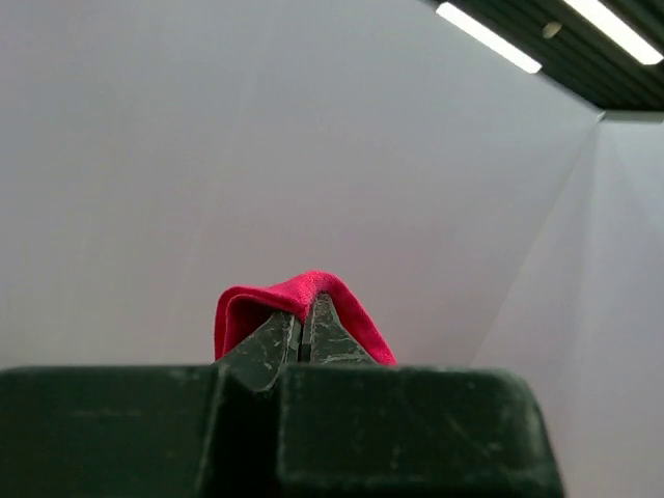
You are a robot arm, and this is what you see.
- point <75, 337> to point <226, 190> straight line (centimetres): 41.7
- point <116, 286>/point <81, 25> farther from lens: point <116, 286>
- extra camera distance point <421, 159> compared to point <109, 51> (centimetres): 23.3
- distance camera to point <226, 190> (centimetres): 79.1
